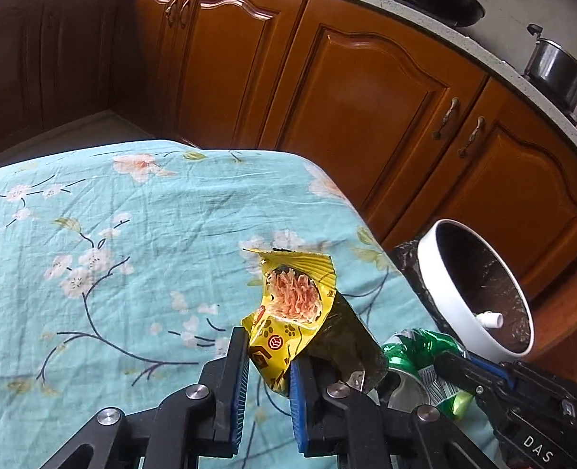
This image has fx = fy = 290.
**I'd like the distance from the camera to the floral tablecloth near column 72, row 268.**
about 7 in

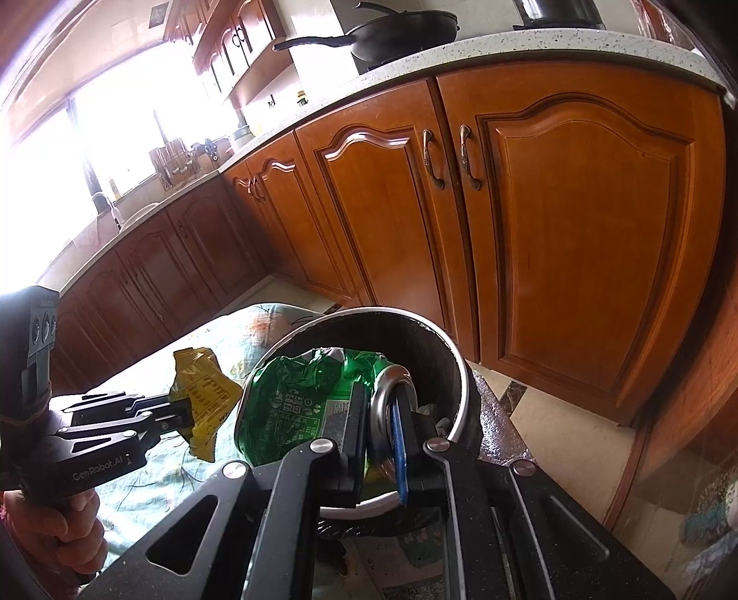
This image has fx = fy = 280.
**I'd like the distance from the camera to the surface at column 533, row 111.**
about 10 in

